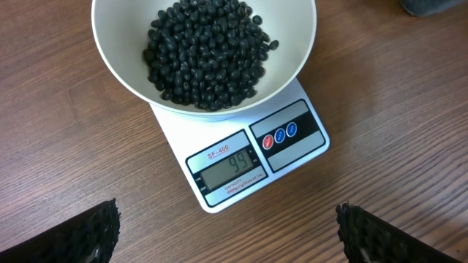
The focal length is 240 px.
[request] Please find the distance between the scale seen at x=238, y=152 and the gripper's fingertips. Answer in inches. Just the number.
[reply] 5.9
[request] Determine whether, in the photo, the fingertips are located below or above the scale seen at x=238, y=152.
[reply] below
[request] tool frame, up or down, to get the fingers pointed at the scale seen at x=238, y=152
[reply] down
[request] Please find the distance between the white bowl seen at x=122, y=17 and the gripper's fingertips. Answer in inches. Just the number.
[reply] 7.7
